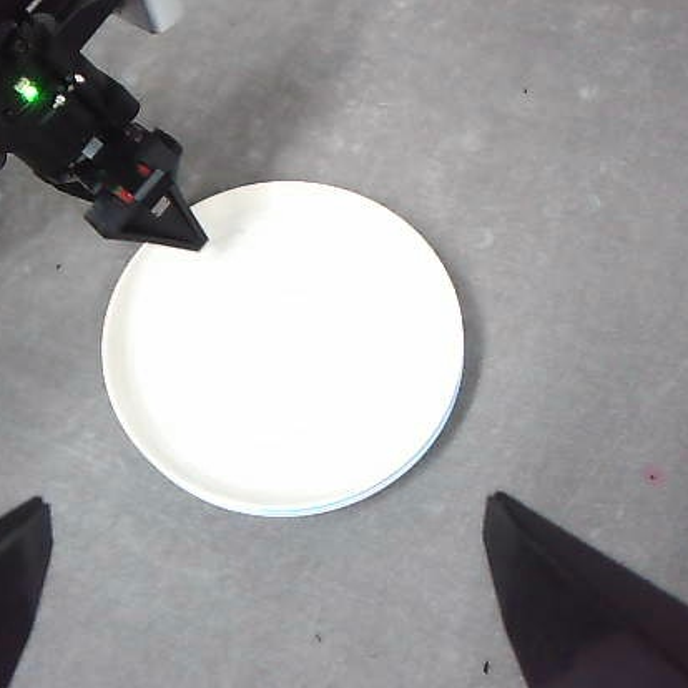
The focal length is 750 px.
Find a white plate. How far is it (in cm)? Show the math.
Position in the image: (281, 363)
Opposite edges: (102, 348), (462, 348)
Apparent span = 462 - 102 = 360 px
True span ≈ 20.5 cm
Depth = focal length * true span / apparent span = 750 * 20.5 / 360 = 42.7 cm
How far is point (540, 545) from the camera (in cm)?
10.1
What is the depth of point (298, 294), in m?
0.460
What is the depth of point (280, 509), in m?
0.384
